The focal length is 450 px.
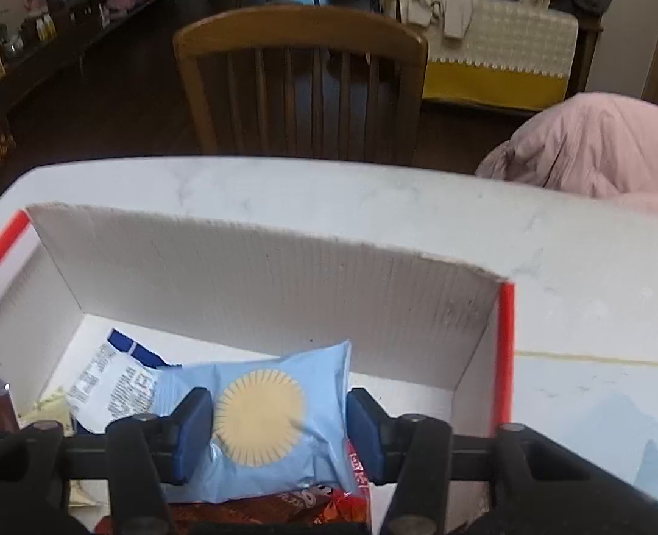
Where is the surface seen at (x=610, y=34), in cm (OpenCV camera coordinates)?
(119.3, -97.0, 143.3)

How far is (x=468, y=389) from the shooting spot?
0.225 m

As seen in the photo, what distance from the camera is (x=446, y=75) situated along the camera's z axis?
163.9 centimetres

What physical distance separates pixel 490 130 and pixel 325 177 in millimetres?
1606

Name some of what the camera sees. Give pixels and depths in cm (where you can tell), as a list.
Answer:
- yellow sun (266, 420): 13.3 cm
- white-and-blue packet (114, 383): 25.1 cm
- box (266, 279): 23.5 cm
- pink cushion (644, 152): 49.5 cm
- wooden chair (303, 85)

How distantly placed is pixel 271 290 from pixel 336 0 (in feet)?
12.230

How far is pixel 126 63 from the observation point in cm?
250.9

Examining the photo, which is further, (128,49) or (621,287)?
(128,49)

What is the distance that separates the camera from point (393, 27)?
666mm

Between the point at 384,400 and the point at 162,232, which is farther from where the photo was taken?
the point at 384,400

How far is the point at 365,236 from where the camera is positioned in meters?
0.361

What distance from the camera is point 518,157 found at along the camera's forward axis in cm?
61.1

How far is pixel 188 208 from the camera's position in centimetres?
38.7

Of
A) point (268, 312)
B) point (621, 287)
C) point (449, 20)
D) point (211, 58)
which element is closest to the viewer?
point (268, 312)

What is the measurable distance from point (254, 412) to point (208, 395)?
1.6 cm

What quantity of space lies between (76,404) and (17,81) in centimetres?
256.0

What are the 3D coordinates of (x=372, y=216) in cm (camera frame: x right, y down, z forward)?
(3.6, -4.2, 37.6)

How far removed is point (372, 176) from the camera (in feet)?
1.354
